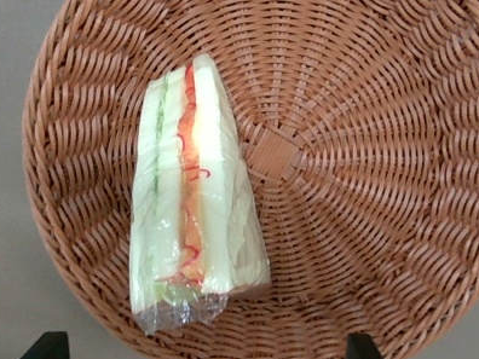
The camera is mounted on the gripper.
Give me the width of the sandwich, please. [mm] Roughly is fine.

Just about 63 mm.

